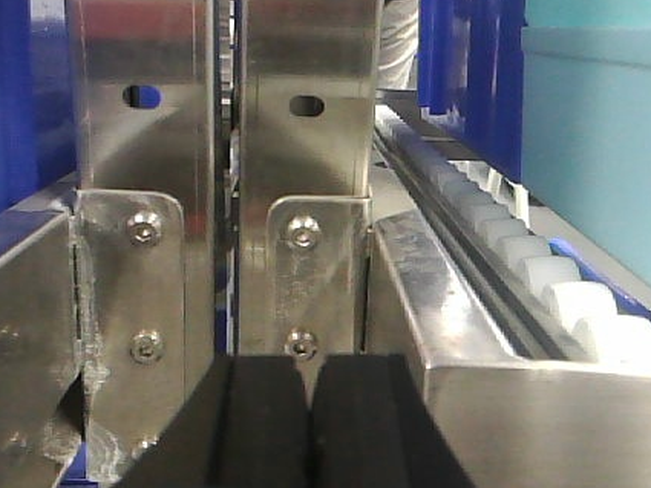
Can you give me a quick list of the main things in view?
Metal posts, bolts, white rollers, blue and teal plastic, dark gripper fingers
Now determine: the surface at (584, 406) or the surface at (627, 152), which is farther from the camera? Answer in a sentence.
Between the surface at (584, 406) and the surface at (627, 152), the object deeper in the scene is the surface at (627, 152).
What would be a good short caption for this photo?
Gripper facing bolted metal posts beside a roller track
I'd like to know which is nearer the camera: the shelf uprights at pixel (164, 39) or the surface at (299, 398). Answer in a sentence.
Of the two, the shelf uprights at pixel (164, 39) and the surface at (299, 398), the one nearest the camera is the surface at (299, 398).
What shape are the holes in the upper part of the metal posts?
They are elongated slots with rounded ends.
